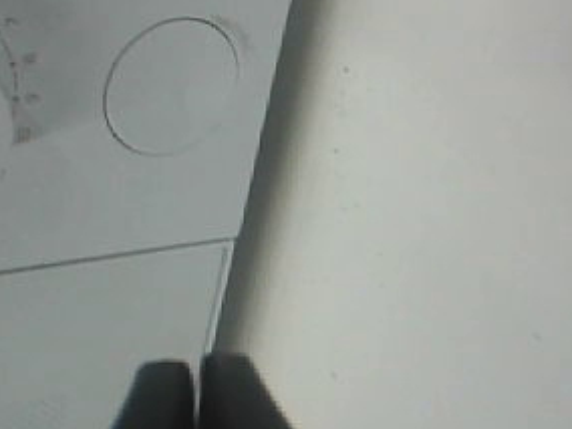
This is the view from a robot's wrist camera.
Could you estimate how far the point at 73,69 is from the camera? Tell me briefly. I'd say 21.7 cm.
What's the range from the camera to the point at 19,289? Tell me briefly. Maybe 24.1 cm.
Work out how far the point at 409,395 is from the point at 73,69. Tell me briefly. Best guess: 10.5 cm.
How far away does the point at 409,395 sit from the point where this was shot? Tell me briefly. Approximately 23.5 cm.
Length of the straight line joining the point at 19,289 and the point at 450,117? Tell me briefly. About 10.9 cm.
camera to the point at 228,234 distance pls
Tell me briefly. Looks like 26.9 cm.
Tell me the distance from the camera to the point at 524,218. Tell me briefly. 20.5 cm, roughly.
